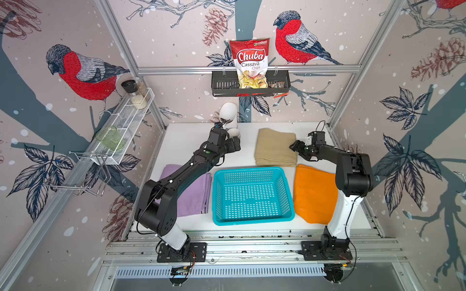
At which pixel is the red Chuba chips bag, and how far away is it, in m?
(250, 56), 0.814 m
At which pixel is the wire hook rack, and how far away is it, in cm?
(82, 172), 59.6 cm
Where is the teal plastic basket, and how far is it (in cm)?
(239, 198), 90.4 cm
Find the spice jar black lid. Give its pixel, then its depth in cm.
(130, 86), 80.1 cm
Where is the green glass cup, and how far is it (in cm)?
(109, 136), 70.6 cm
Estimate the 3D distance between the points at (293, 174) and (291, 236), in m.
0.318
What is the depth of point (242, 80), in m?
0.890
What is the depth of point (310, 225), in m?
0.813
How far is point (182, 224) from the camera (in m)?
0.833
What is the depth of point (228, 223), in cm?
72.4
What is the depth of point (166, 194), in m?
0.450
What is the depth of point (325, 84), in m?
1.078
